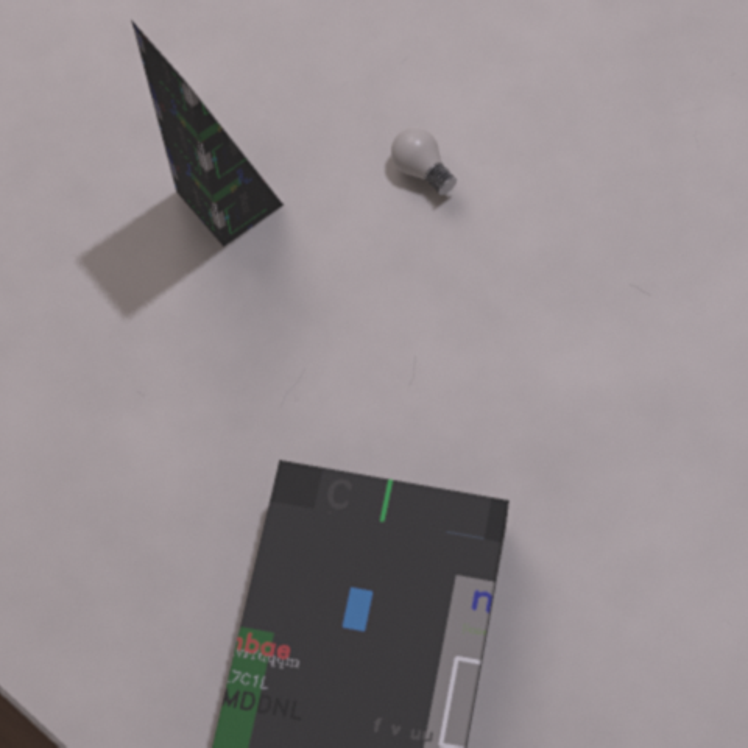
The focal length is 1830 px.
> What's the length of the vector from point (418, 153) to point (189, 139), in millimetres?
129
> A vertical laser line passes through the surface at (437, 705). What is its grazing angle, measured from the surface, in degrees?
90
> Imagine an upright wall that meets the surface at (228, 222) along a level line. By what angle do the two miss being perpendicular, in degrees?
90
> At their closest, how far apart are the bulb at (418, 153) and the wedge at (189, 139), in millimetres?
59
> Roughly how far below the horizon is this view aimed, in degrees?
67
